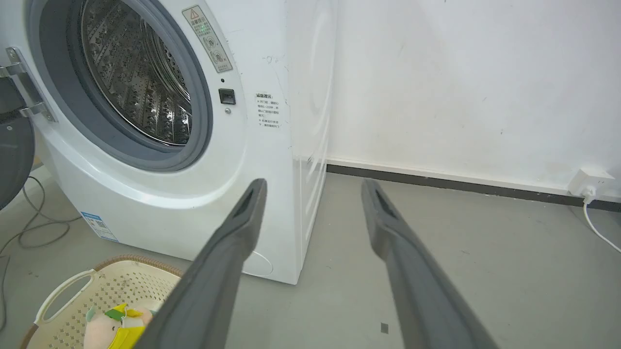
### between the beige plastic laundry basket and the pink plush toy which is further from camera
The beige plastic laundry basket.

